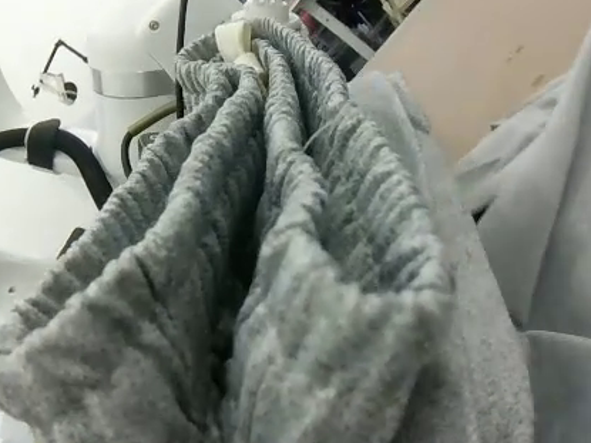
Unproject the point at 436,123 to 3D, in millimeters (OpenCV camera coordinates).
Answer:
(126, -87, 445)

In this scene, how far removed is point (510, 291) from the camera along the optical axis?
0.266 meters

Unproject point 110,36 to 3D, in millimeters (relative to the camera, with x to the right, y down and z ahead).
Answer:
(-131, -133, 337)

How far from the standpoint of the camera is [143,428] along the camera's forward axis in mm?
80

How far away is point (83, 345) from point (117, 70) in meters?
0.311

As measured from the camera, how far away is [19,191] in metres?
3.160

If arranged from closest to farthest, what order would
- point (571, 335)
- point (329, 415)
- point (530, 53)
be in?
point (329, 415) → point (571, 335) → point (530, 53)

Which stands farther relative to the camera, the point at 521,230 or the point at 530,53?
the point at 530,53

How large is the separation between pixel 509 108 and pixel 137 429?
364mm

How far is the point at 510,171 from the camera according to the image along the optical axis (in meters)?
0.316

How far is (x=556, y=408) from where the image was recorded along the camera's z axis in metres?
0.201

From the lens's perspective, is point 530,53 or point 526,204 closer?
point 526,204

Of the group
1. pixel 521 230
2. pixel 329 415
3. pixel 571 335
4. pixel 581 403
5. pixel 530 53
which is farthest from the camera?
pixel 530 53

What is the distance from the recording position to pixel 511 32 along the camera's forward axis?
419 millimetres

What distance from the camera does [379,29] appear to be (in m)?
3.145

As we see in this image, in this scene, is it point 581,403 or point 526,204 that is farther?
point 526,204

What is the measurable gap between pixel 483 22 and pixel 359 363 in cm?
49.1

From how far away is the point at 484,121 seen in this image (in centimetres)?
38.3

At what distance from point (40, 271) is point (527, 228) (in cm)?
63.6

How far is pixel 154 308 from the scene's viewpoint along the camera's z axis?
87mm

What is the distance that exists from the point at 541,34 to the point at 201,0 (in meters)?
0.272

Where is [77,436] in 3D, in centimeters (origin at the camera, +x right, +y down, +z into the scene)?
(-3.6, 3.6, 7.5)
